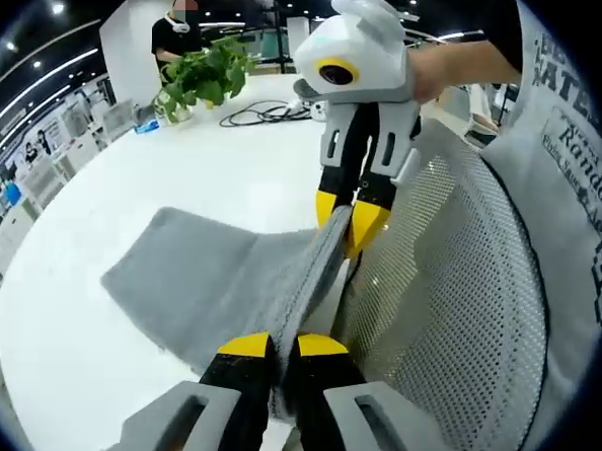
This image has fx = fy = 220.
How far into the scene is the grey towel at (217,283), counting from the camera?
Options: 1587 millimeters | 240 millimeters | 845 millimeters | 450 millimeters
240 millimeters
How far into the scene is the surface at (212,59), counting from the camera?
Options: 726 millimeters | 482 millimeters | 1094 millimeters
482 millimeters
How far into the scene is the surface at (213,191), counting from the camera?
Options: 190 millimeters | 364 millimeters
364 millimeters
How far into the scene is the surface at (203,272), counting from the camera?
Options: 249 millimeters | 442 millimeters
249 millimeters
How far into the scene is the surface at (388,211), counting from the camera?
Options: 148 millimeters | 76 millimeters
148 millimeters
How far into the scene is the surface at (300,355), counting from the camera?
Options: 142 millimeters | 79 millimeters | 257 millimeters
79 millimeters
